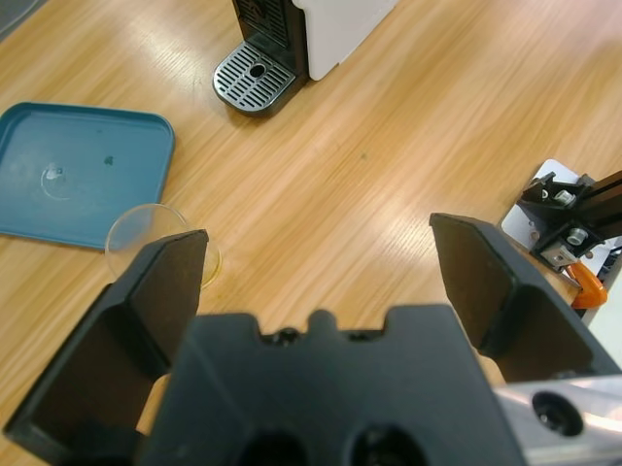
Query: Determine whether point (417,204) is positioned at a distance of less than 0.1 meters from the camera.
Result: No
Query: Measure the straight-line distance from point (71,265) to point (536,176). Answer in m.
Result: 0.533 meters
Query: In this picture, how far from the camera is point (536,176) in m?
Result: About 0.323 meters.
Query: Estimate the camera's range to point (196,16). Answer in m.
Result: It's roughly 0.386 meters from the lens.
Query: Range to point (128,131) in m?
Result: That's 0.351 meters.
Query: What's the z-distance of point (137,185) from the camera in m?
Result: Looks like 0.337 meters.
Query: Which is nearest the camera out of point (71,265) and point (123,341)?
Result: It's point (123,341).
